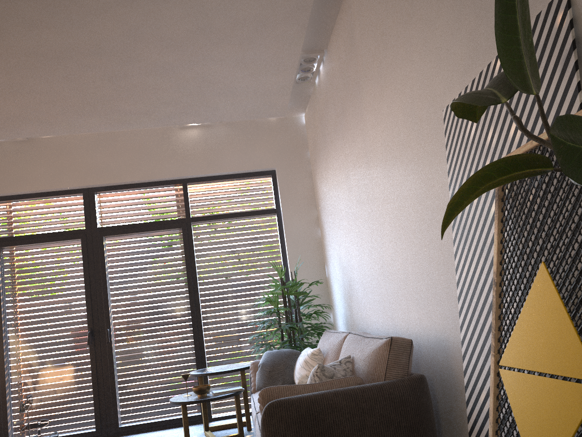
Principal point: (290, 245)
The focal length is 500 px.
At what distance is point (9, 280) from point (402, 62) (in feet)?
16.8

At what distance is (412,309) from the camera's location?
3.30 m

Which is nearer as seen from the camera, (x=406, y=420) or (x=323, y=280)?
(x=406, y=420)

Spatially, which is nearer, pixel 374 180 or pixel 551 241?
pixel 551 241

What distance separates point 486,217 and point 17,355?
18.3 ft

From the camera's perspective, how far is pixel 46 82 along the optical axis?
450 centimetres

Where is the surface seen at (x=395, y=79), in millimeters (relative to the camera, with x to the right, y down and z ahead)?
(650, -1039, 3136)

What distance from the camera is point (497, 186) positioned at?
3.00 ft

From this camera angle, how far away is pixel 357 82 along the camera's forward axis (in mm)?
3945

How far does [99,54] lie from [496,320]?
377cm

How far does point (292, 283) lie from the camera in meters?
5.19

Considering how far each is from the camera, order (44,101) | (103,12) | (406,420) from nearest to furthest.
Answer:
1. (406,420)
2. (103,12)
3. (44,101)

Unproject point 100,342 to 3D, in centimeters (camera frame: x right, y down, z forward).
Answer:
(-220, 111, 582)

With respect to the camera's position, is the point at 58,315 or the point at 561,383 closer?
the point at 561,383

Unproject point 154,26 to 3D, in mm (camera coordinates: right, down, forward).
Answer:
(-1048, -1690, 3874)

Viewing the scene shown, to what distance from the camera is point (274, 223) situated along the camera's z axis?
6.32 meters

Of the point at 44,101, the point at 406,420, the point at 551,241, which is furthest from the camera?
the point at 44,101

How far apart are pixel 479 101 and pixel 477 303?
1.42 metres

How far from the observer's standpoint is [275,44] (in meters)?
4.36

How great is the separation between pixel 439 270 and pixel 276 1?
2377 millimetres

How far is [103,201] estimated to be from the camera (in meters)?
6.13

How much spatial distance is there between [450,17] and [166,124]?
4056mm

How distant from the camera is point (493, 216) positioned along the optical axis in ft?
6.71
